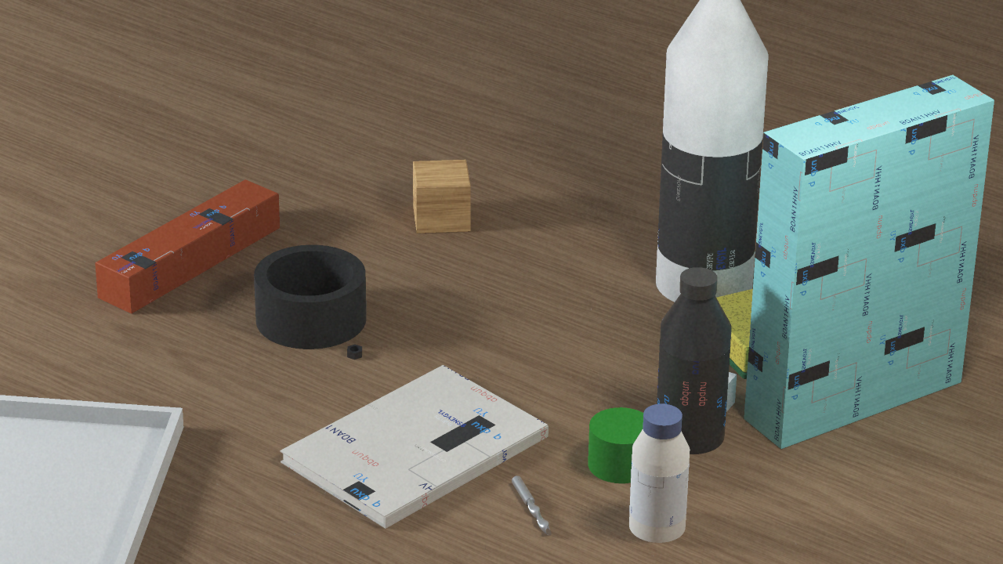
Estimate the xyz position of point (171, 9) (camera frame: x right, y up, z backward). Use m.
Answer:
(-0.356, 0.295, -2.989)

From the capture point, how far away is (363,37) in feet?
9.633

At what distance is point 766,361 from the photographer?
2.275 metres

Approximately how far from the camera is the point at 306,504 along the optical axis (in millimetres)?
2221

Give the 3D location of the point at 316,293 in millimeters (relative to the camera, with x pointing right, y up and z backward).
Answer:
(-166, -10, -2487)

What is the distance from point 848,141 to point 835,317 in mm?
161

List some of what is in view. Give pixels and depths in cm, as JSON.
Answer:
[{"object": "nut", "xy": [354, 352], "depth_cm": 240.0}]

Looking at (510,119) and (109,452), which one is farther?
(510,119)

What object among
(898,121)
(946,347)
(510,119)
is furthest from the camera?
(510,119)

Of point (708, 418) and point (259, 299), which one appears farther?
point (259, 299)

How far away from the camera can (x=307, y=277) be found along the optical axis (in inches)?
97.58

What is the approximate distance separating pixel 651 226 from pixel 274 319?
1.307ft

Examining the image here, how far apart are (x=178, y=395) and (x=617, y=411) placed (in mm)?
379

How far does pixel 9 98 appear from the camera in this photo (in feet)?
9.215

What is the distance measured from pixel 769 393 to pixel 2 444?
0.633 m

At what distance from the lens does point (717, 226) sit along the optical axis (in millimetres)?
2436

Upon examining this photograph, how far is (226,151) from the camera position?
8.919 ft

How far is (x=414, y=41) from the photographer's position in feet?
9.607
